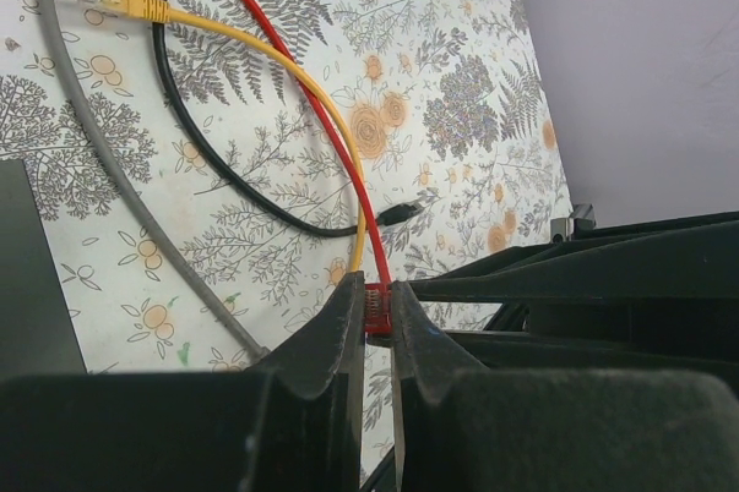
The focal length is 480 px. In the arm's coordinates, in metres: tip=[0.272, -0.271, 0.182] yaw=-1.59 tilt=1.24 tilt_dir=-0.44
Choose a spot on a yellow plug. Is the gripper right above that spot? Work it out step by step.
Yellow plug: at (131, 3)
Spot straight below the gripper: (148, 297)
Offset right in the picture ≈ -0.030 m
Offset up in the picture ≈ 0.148 m
Picture right, in the arm's axes = (cos(yaw), sin(yaw)) = (cos(-1.59), sin(-1.59)) = (-0.019, -1.000)
Picture up, in the arm's axes = (-sin(yaw), cos(yaw)) = (1.000, -0.019)
Move = offset right × picture right + offset up × picture up = -0.030 × (-0.019, -1.000) + 0.148 × (1.000, -0.019) = (0.149, 0.027) m
Goal = tip + move = (0.272, -0.271) + (0.149, 0.027) = (0.421, -0.244) m
Length of the move = √(0.149² + 0.027²) = 0.151 m
Lined up (within 0.02 m)? 0.151 ≥ 0.02, so no
